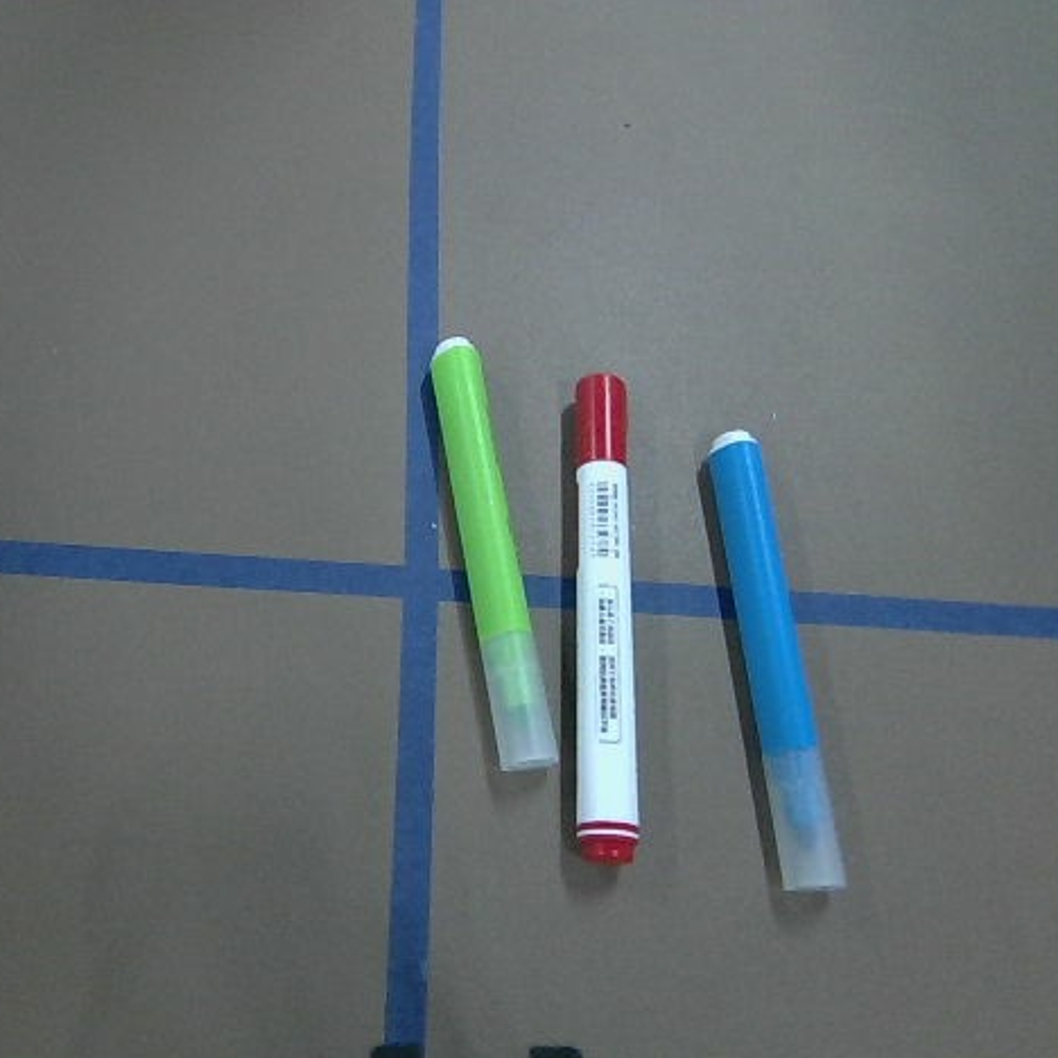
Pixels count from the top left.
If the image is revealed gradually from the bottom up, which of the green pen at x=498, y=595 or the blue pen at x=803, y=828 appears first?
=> the blue pen
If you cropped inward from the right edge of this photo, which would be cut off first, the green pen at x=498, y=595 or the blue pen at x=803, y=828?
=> the blue pen
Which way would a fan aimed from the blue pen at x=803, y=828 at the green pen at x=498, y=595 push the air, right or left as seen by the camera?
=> left
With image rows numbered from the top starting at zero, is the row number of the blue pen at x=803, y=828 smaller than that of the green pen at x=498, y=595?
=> no
